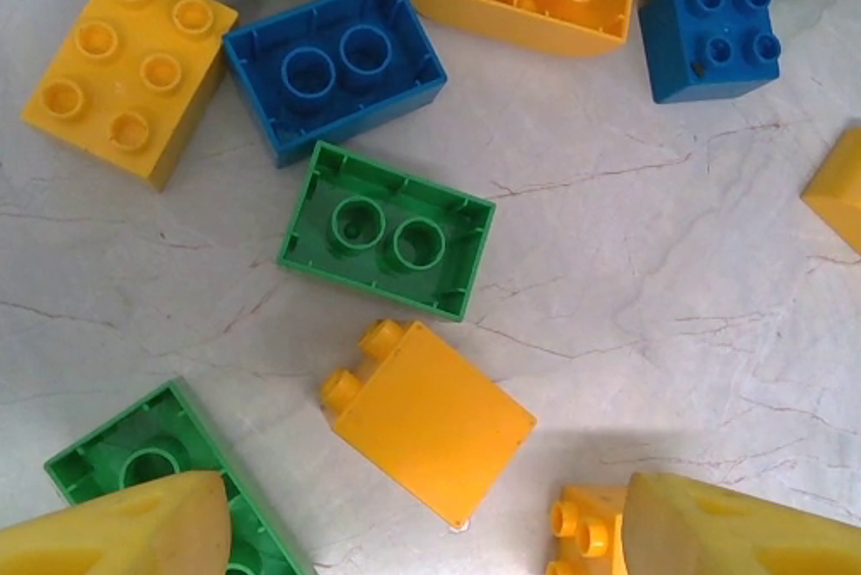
Q1. For a person facing the camera, which one is on their left, the orange lego @ [432, 417] or the green lego @ [248, 531]?
(A) the green lego
(B) the orange lego
A1. (B)

Q2. Starting from the centre of the picture, which direction leads toward the green lego @ [248, 531], right or left?
(A) right
(B) left
A2. (B)

